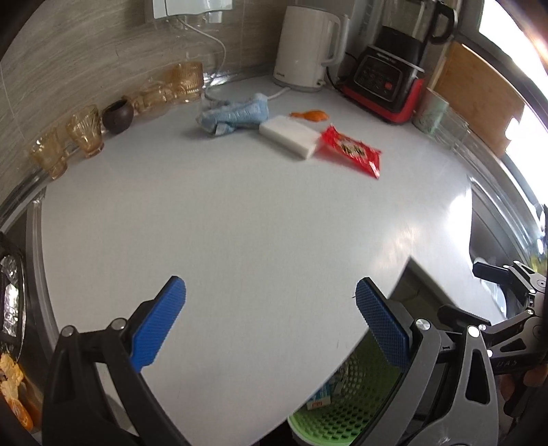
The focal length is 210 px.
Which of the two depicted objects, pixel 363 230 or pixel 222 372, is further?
pixel 363 230

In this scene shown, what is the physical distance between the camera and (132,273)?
0.19 m

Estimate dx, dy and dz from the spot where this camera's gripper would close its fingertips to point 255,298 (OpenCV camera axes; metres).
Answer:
(-0.014, 0.039, 0.067)

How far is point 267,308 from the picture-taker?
0.633 feet

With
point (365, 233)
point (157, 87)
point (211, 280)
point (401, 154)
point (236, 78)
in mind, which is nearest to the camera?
point (211, 280)

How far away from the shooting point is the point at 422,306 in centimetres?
27.0

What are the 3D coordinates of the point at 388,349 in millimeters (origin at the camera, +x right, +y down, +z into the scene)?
(51, 54, 69)

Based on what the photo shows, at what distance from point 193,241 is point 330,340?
0.590 ft

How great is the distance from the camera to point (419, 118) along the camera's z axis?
46.8 centimetres

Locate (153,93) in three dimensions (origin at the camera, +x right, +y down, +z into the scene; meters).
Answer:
(-0.242, -0.269, 0.325)

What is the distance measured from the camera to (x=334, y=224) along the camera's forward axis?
25.6 cm

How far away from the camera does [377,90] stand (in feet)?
1.37

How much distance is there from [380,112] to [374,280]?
45.8cm

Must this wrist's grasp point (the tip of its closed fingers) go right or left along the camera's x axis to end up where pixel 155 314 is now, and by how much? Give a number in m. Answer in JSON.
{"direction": "left", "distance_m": 0.049}

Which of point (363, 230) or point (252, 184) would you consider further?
point (252, 184)

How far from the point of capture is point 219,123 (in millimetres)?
313

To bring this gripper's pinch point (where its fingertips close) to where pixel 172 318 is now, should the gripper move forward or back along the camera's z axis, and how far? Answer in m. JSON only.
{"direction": "back", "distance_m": 0.040}

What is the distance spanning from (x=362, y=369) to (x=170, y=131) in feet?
2.38

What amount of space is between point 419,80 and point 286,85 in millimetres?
384

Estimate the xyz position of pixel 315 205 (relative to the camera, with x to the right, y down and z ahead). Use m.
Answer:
(0.060, -0.023, 0.269)

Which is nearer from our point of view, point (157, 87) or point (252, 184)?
point (252, 184)

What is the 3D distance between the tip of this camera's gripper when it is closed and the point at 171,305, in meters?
0.06

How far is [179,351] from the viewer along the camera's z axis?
0.16 m

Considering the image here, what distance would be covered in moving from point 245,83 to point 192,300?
555 millimetres

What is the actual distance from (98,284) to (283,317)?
0.705 ft

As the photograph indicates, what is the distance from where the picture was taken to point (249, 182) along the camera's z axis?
0.919ft

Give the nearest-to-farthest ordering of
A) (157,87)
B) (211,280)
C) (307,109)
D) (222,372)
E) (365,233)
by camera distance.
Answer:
(222,372) → (211,280) → (365,233) → (157,87) → (307,109)
